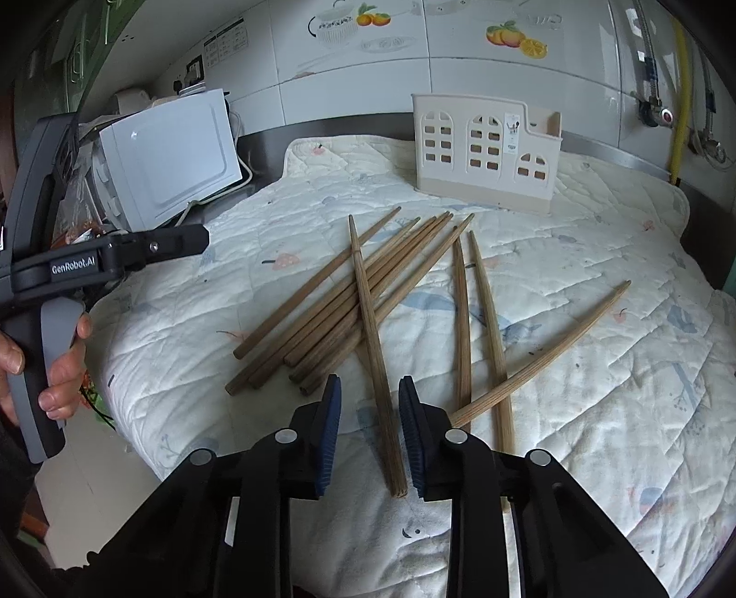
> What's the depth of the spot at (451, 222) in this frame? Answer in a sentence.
The distance from the camera to the spot at (451, 222) comes out to 0.278 m.
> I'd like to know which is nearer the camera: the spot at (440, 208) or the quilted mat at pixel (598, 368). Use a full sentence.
Checking the spot at (440, 208) against the quilted mat at pixel (598, 368), the one with less depth is the quilted mat at pixel (598, 368).
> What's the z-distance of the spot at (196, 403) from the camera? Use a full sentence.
In camera coordinates, the spot at (196, 403) has a depth of 0.141 m.
